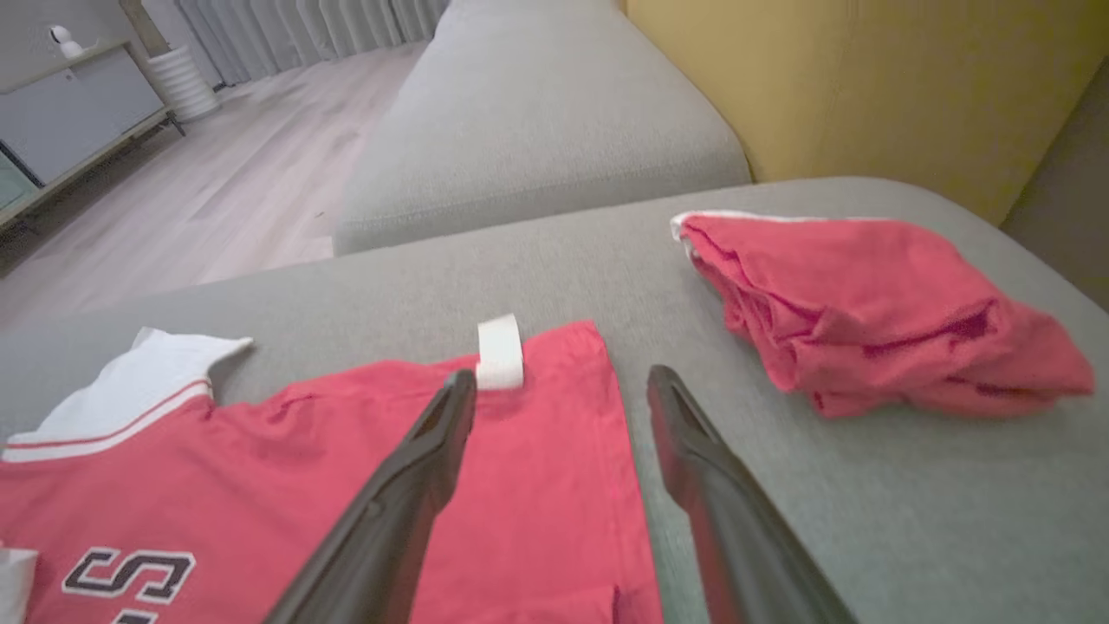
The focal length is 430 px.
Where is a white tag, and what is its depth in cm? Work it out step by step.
Position in the image: (498, 373)
Endpoints: (479, 352), (522, 351)
Apparent size = √((522 - 479)² + (352 - 351)²) = 43 px
Real size ≈ 2.5 cm
Depth = focal length · real size / apparent size = 430 · 2.5 / 43 = 25.0 cm
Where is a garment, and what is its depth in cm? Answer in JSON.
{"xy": [876, 321], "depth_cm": 17.9}
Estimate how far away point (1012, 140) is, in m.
0.427
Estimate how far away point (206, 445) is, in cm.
23.2
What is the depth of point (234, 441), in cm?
23.5
